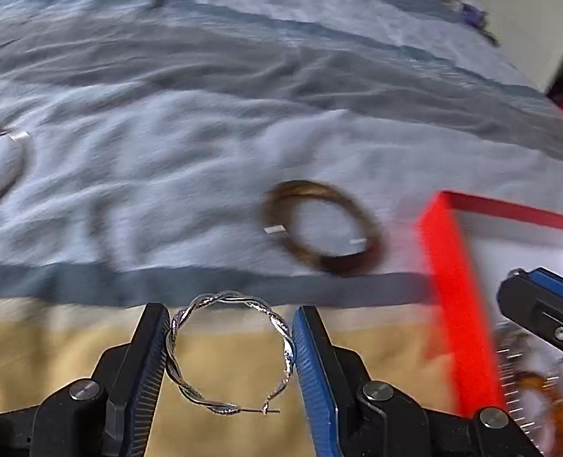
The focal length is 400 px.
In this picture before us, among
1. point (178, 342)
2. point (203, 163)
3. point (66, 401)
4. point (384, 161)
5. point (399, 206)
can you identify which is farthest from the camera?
point (384, 161)

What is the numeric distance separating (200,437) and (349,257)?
139 millimetres

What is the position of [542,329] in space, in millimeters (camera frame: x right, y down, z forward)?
(108, 41, 133)

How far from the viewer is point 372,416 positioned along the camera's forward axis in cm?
7.4

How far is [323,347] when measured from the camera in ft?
0.317

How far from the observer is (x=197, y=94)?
31.6cm

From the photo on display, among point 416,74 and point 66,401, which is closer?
point 66,401

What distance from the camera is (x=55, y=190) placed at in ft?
0.688

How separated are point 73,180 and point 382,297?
20.1cm

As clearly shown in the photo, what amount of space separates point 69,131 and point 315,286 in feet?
0.644

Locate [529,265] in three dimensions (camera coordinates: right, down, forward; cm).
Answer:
(21.8, 3.4, 29.9)

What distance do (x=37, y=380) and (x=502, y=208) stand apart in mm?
327

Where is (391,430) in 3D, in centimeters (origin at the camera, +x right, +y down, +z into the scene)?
(2.2, 3.8, 6.6)

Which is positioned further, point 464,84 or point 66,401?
point 464,84

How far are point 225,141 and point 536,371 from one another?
0.933 ft

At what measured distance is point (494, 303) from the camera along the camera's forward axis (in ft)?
0.853

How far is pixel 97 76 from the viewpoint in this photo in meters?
0.296

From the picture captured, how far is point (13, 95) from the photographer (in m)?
0.253

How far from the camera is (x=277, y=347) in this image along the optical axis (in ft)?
0.622

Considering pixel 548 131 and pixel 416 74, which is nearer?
pixel 416 74

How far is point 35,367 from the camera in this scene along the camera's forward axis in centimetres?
14.6

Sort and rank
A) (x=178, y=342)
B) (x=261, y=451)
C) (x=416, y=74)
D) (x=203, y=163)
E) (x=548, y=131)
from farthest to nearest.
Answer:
(x=548, y=131)
(x=416, y=74)
(x=203, y=163)
(x=178, y=342)
(x=261, y=451)

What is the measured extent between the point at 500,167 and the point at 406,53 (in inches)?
11.07
